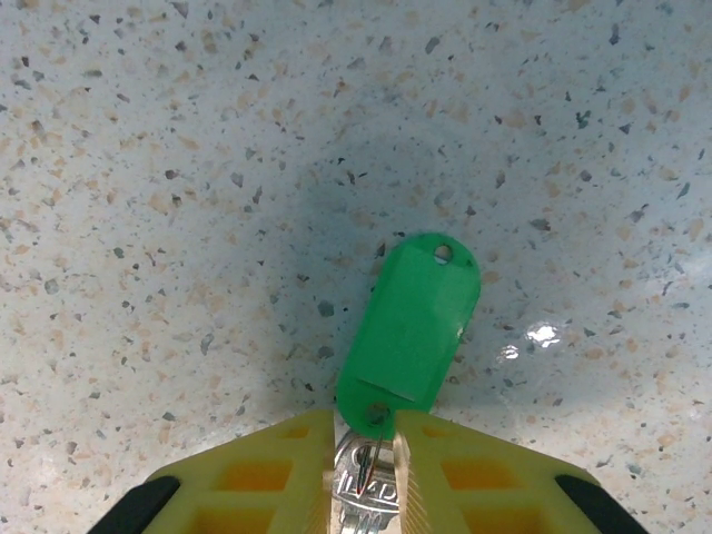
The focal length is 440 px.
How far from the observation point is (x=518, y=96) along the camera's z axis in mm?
87

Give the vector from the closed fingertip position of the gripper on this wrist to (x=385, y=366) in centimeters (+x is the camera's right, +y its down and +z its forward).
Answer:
(0.5, -1.4, 0.1)

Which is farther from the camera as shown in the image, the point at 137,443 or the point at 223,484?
the point at 137,443

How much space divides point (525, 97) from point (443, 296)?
4.3 centimetres

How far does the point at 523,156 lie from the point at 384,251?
0.035 metres

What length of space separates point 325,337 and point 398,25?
66 millimetres

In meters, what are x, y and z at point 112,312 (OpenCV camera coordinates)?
(-0.054, 0.009, 0.096)

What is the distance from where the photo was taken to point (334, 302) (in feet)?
0.312

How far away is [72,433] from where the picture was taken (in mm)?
102

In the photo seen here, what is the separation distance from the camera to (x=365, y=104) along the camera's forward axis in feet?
0.286

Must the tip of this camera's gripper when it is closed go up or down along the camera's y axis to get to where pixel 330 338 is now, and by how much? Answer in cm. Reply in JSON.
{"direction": "up", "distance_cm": 2.0}

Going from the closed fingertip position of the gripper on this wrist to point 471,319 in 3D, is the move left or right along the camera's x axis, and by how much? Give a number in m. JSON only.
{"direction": "right", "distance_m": 0.024}

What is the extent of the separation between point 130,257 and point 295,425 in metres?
0.050

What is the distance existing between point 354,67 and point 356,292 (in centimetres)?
4.6

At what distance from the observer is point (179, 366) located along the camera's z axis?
98mm

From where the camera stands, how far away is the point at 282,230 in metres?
0.092

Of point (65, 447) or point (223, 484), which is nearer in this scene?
point (223, 484)

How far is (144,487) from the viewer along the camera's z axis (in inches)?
2.45

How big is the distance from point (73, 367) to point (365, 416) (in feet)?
0.221

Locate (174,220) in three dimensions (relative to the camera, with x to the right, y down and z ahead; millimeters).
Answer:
(-39, -11, 92)

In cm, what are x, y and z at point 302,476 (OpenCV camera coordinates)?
(-0.8, 3.1, 6.5)

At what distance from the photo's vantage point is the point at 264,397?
9.9 centimetres

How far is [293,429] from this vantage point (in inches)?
3.20

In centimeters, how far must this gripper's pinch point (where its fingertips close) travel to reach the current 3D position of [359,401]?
0.7
